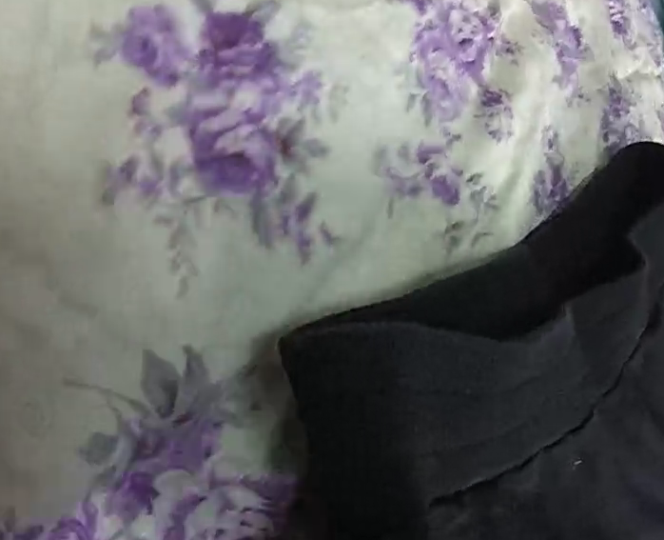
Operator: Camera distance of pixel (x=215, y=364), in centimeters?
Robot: Roughly 10.4 cm
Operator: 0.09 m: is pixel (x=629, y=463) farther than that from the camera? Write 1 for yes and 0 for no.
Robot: 1
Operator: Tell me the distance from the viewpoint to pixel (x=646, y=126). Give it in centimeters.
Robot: Roughly 30.3 cm
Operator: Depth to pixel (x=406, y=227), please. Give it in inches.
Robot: Roughly 6.0 in
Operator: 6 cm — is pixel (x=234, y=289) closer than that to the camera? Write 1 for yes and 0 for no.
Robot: 0
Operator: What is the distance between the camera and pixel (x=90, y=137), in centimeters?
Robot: Roughly 8.8 cm
